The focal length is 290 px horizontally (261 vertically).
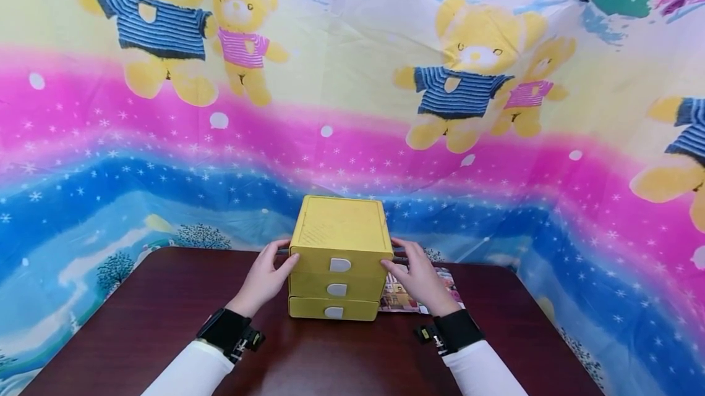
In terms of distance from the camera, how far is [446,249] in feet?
2.77

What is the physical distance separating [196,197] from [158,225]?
6.71 inches

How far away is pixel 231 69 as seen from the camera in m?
0.56

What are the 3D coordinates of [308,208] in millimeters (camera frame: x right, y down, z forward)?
(-94, 26, 632)

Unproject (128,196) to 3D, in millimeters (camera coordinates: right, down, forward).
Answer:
(-535, -5, 696)

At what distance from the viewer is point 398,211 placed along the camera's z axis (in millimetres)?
769

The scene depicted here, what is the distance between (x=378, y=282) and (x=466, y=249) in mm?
390

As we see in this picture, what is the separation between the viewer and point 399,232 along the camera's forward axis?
31.35 inches

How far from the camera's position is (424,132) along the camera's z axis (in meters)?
0.65

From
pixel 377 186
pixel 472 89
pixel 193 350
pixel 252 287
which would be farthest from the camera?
pixel 377 186

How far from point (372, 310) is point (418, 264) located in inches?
7.10

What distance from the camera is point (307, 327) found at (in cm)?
61.6

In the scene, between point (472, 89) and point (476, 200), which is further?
point (476, 200)

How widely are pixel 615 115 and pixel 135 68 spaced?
3.173 ft

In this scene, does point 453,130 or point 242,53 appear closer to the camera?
point 242,53

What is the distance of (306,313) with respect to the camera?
23.99 inches

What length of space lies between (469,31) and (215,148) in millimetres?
580

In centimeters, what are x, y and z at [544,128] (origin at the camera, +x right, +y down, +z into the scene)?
(45.1, -18.3, 68.9)

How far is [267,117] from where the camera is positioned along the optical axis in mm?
591

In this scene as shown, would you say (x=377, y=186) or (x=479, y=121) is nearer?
(x=479, y=121)

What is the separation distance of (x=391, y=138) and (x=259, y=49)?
33.2 cm

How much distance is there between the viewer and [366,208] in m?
0.66

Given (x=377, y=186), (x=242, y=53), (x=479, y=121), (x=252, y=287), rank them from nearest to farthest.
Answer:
(x=252, y=287), (x=242, y=53), (x=479, y=121), (x=377, y=186)
